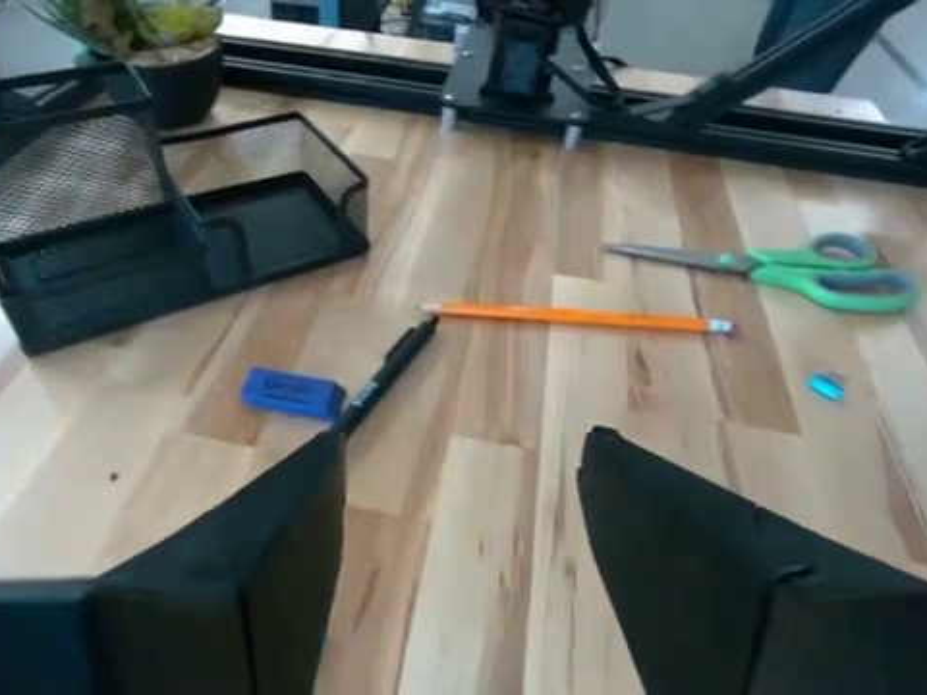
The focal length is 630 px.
[request] Would the blue eraser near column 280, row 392 have to move leftward in the picture to reach its centre?
[reply] no
[request] After the wrist spins the camera 180 degrees about its viewing axis, where does the blue eraser appear, right or left?
[reply] right
